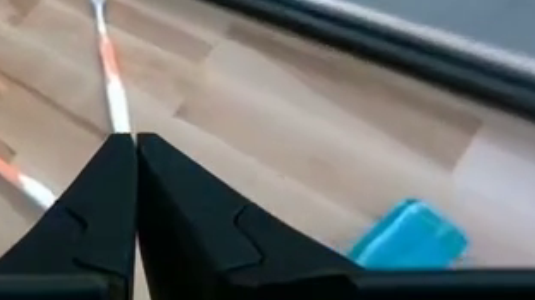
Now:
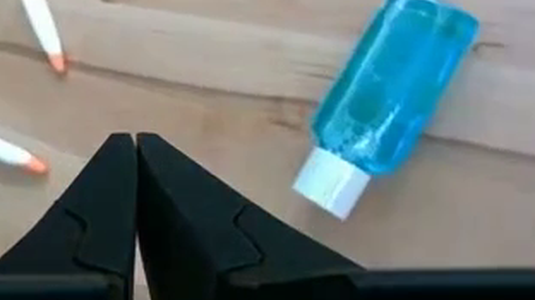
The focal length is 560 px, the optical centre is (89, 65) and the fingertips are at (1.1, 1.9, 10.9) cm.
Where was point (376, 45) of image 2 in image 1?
[390, 230]
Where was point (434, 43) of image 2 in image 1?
[433, 245]
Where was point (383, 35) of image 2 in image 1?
[396, 225]
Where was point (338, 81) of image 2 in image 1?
[356, 248]
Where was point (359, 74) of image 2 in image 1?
[373, 249]
